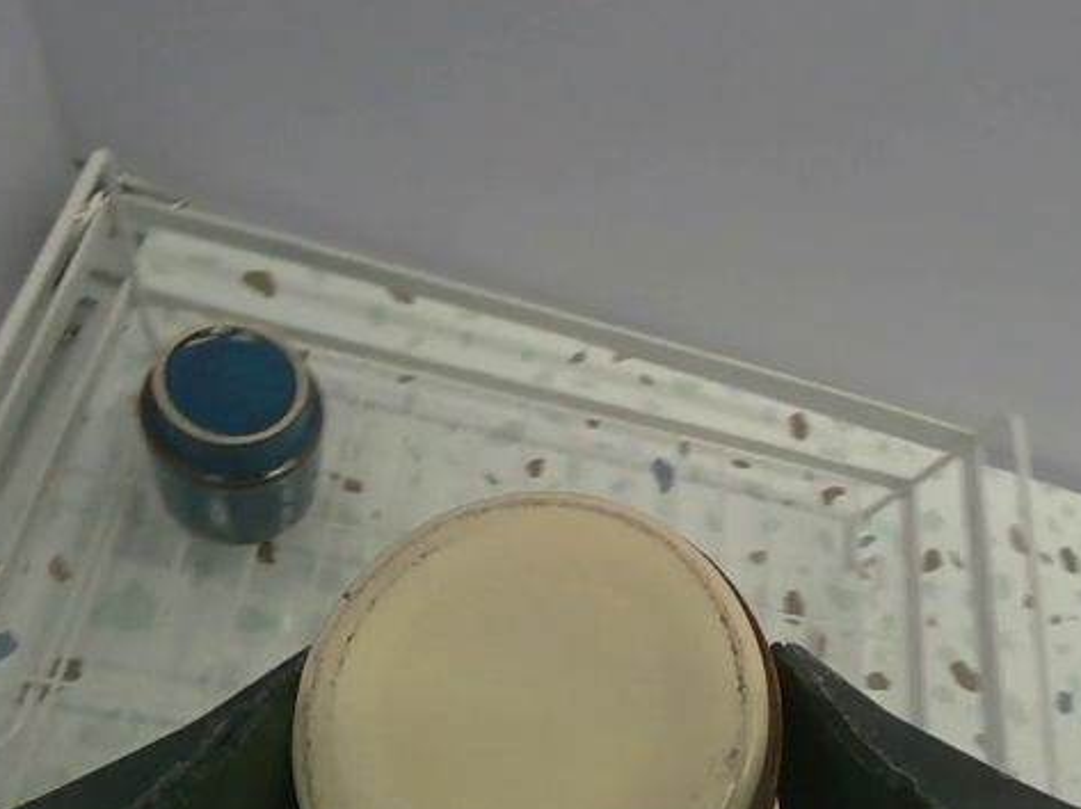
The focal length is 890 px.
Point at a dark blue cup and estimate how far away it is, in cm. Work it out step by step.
Location: (231, 407)
Edges: (145, 433), (321, 433)
Size in pixels = 321 − 145 = 176 px
Real size ≈ 5.9 cm
Distance = focal length × real size ÷ size in pixels = 890 × 5.9 ÷ 176 = 29.8 cm
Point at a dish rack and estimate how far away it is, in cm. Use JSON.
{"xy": [49, 625], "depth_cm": 37.2}
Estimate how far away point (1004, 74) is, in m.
0.357
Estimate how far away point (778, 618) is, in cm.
48.9
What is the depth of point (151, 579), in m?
0.392
